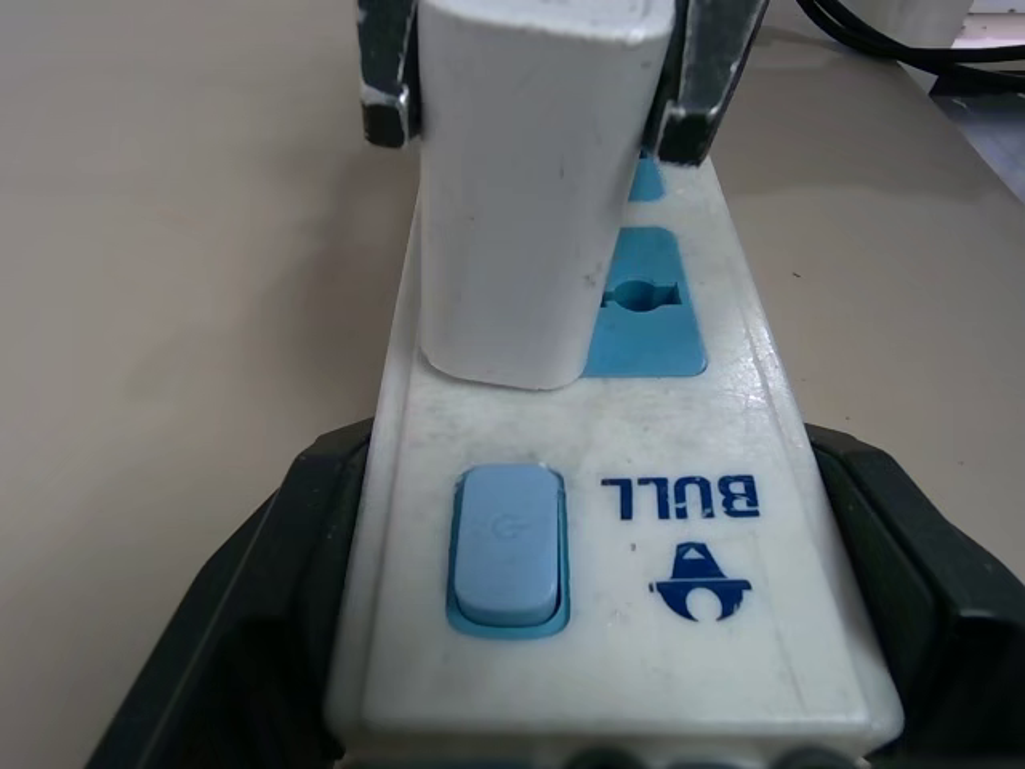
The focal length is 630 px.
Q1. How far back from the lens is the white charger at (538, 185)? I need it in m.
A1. Roughly 0.065 metres from the viewpoint.

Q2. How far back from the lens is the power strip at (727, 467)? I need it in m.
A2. Roughly 0.077 metres from the viewpoint.

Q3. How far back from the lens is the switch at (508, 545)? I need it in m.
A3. Roughly 0.069 metres from the viewpoint.

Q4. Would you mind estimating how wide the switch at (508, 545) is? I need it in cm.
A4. It's about 1.3 centimetres across.

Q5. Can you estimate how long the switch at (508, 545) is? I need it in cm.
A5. Roughly 1.9 centimetres at its longest.

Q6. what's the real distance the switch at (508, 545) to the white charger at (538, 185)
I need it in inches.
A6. About 1.5 inches, straight-line.

